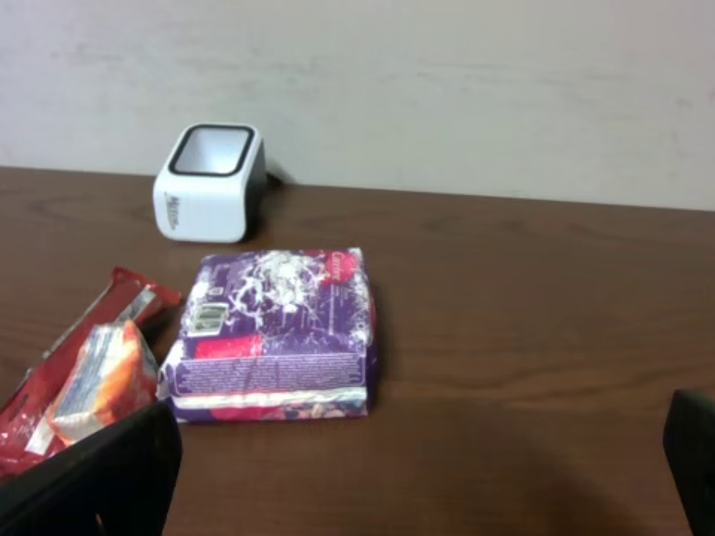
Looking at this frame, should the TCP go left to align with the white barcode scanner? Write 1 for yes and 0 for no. 1
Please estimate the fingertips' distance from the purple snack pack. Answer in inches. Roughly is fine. 8 in.
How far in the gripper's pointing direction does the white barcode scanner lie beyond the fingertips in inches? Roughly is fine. 15 in.
